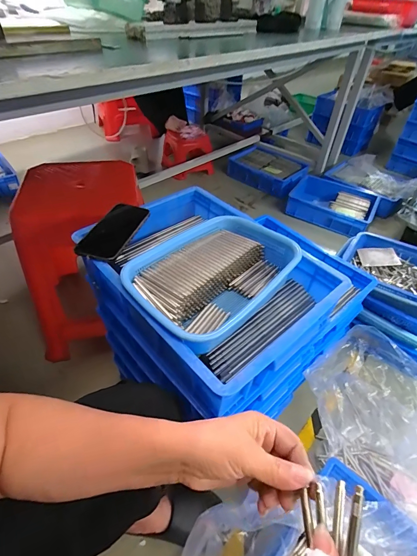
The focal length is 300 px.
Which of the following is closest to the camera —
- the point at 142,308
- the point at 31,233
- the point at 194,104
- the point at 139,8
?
the point at 142,308

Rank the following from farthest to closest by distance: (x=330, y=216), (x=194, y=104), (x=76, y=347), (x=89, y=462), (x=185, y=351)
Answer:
(x=194, y=104) → (x=330, y=216) → (x=76, y=347) → (x=185, y=351) → (x=89, y=462)

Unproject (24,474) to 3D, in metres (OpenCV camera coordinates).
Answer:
(-0.174, 0.185, 0.286)

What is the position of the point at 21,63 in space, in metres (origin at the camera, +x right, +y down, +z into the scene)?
(-0.331, -0.379, 0.536)

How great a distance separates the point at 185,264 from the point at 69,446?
12.51 inches

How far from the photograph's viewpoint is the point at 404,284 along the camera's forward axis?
900mm

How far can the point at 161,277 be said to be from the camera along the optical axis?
0.500 meters

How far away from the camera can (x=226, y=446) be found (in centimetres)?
27.1

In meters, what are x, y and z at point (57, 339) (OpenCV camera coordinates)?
(-0.427, 0.176, 0.860)

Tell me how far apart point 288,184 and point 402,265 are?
0.855 meters

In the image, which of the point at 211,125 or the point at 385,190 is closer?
the point at 385,190

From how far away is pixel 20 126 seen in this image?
173.8 centimetres

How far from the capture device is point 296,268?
544 mm

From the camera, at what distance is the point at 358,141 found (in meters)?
2.089

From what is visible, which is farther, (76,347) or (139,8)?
(139,8)

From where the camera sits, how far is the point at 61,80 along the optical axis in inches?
18.06

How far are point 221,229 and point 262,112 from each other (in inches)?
83.40

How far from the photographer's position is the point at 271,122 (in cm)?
238.9

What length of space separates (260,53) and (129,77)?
1.433 feet

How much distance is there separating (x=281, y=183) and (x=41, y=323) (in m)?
1.373

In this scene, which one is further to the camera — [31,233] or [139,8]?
[139,8]

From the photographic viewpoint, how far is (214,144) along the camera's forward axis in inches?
87.28

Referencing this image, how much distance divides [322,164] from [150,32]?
1171 millimetres
